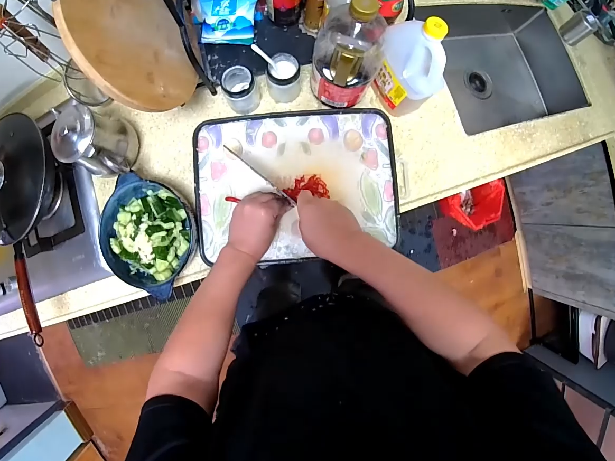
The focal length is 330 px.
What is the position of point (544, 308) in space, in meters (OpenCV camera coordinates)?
(1.320, 0.431, 1.425)

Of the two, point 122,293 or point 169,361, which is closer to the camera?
point 169,361

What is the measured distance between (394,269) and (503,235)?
152.0 cm

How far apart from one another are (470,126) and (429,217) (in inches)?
27.17

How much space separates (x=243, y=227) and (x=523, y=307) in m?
1.82

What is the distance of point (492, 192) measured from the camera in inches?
50.41

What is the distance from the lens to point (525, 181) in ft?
4.44

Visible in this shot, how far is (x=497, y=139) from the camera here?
2.133ft

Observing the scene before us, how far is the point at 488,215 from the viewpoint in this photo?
1.25m

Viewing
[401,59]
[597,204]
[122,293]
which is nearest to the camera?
[401,59]

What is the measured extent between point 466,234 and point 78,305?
1.62 m

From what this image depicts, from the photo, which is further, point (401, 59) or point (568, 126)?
point (568, 126)

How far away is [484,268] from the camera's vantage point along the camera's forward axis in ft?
5.02

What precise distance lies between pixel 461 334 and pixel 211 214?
1.572ft

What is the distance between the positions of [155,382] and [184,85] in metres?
0.45

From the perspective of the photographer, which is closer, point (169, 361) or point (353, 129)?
point (169, 361)

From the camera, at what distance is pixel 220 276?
0.48 m

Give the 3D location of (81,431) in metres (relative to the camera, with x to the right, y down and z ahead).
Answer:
(-1.307, 1.178, 1.274)

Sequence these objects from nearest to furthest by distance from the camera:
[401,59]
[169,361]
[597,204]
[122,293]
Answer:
[169,361] → [401,59] → [122,293] → [597,204]

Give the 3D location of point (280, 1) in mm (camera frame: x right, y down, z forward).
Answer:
(-47, -417, 484)

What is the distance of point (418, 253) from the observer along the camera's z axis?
1.52 m

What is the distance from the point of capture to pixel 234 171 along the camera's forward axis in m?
0.61

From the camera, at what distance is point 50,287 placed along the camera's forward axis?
1.990 ft
